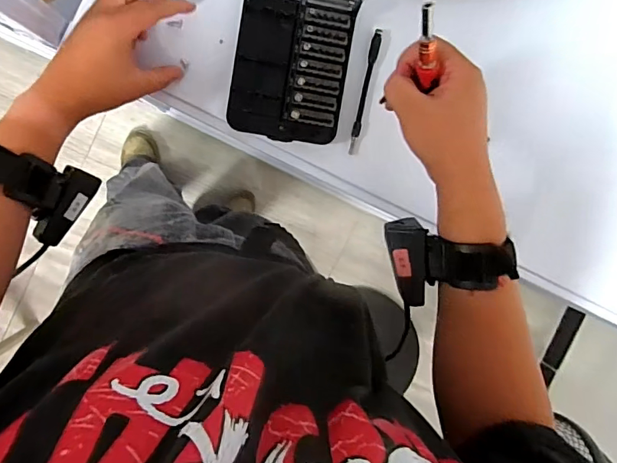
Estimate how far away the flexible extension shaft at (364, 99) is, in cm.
47.4
